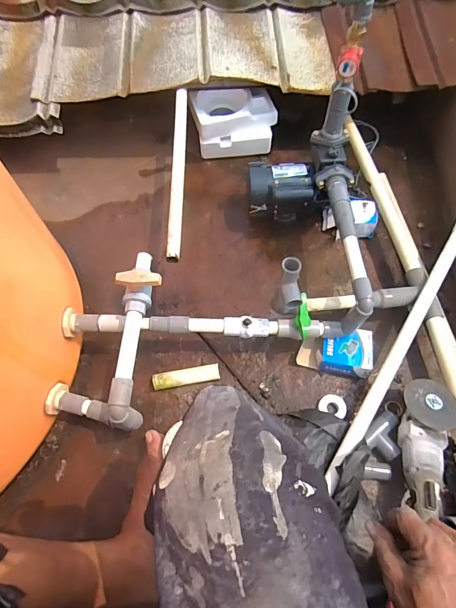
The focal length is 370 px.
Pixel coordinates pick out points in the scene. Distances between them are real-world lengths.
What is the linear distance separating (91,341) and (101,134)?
2.140 feet

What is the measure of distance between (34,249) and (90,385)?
0.313 m

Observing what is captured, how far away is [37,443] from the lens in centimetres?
68.7

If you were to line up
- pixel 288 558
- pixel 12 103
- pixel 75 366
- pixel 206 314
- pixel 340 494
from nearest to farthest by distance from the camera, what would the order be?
pixel 288 558, pixel 340 494, pixel 75 366, pixel 206 314, pixel 12 103

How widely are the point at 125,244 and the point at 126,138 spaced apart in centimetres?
40.2

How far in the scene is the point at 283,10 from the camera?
1.022 metres

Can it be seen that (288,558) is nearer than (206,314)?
Yes

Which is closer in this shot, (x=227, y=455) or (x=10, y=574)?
(x=227, y=455)

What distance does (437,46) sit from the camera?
3.228 feet

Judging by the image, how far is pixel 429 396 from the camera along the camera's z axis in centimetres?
67.0

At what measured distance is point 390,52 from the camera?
975 mm

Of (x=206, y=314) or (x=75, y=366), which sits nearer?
(x=75, y=366)

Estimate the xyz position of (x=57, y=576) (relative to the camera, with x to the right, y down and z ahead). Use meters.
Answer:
(-0.202, 0.323, 0.440)

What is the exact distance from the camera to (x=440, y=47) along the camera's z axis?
3.226 feet

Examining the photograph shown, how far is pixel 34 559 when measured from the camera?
1.406 feet

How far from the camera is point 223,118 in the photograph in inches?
38.24

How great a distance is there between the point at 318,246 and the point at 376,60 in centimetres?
52.0

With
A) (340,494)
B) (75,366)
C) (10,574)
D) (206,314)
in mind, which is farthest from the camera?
(206,314)

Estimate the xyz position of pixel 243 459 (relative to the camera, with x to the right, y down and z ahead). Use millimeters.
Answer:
(10, 103, 246)

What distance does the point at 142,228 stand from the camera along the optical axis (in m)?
0.962

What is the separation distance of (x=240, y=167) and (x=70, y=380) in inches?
27.79

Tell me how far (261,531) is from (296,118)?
1.162 metres

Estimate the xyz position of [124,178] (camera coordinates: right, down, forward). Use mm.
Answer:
(-297, -360, 1064)
